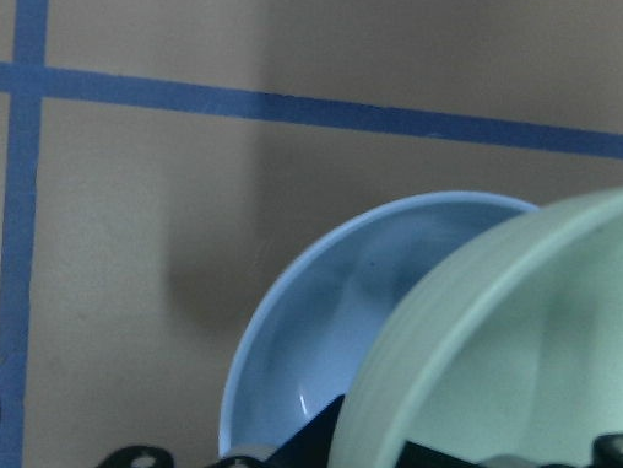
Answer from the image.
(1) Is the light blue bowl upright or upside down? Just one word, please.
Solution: Upright
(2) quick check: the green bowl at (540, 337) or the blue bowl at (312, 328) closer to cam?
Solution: the green bowl
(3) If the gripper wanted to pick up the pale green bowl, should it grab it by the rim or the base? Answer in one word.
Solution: Rim
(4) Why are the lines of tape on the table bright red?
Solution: The tape lines aren't red; they're dark blue.
